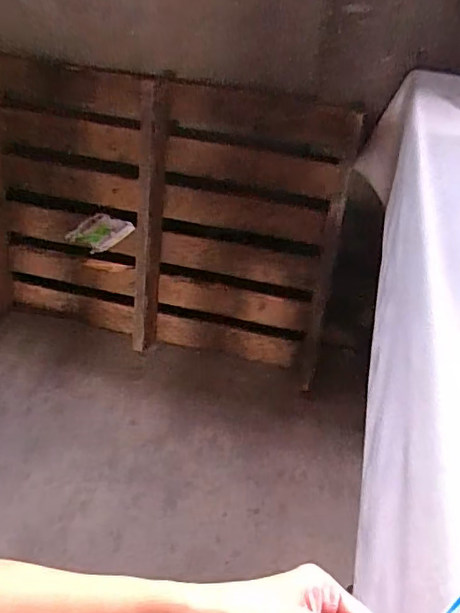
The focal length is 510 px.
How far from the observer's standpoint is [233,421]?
132.7cm

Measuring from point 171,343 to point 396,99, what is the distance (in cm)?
85.7

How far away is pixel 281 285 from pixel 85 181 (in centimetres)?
58.3

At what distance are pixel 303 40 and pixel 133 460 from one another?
1029mm

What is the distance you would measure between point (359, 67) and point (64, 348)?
105.5 centimetres

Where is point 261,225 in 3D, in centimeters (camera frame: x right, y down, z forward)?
(7.9, -20.3, 127.5)

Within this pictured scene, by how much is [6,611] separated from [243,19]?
38.48 inches

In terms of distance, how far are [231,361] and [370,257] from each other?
0.474 m

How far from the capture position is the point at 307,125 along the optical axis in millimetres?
1154

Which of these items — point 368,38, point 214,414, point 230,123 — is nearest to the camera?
point 368,38

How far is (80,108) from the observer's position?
1.276 metres

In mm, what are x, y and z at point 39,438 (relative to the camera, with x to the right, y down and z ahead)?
(-470, 323, 1302)

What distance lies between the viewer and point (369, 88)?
119.4 cm

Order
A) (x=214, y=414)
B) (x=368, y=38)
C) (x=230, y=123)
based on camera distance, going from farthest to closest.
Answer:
1. (x=214, y=414)
2. (x=230, y=123)
3. (x=368, y=38)

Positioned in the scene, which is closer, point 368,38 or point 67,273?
point 368,38

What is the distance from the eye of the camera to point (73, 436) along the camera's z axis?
1303 mm

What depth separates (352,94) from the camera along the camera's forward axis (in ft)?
4.013

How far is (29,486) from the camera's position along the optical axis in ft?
4.096

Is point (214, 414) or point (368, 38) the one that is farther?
point (214, 414)

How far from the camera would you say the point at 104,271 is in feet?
4.745

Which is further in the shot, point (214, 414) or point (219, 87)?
point (214, 414)

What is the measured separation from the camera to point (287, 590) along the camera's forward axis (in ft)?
1.036

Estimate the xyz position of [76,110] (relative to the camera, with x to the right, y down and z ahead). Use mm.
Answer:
(-382, -490, 1275)
